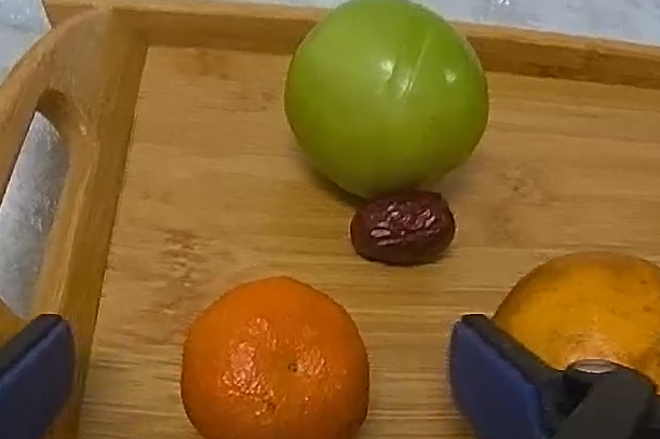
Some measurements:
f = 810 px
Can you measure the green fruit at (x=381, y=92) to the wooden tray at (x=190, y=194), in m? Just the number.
0.067
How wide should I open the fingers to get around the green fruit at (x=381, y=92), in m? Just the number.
0.058
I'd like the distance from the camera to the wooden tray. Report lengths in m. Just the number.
0.244
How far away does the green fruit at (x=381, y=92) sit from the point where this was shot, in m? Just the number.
0.219
